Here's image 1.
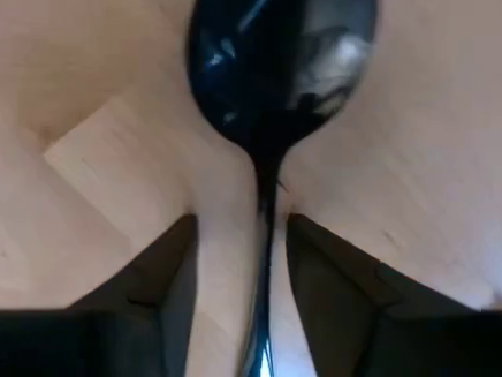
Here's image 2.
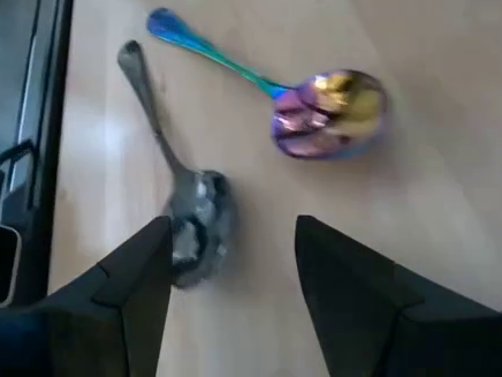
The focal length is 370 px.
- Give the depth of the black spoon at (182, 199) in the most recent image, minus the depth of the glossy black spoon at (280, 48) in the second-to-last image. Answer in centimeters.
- 6.3 cm
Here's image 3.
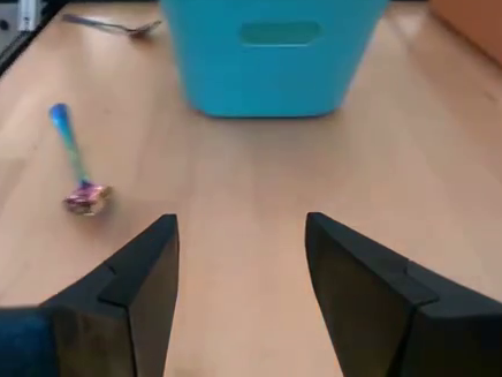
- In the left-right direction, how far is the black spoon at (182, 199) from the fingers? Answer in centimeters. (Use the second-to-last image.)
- 1.9 cm left
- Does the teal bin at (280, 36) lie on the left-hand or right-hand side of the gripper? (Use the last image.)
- right
